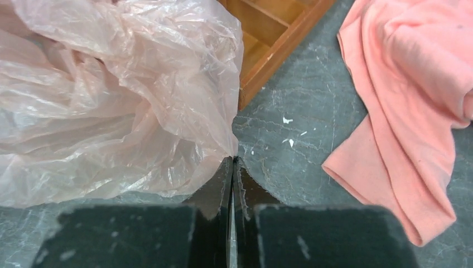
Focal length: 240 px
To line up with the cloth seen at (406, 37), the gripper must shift right.
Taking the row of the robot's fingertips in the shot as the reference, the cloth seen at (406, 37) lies above it.
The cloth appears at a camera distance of 24 centimeters.
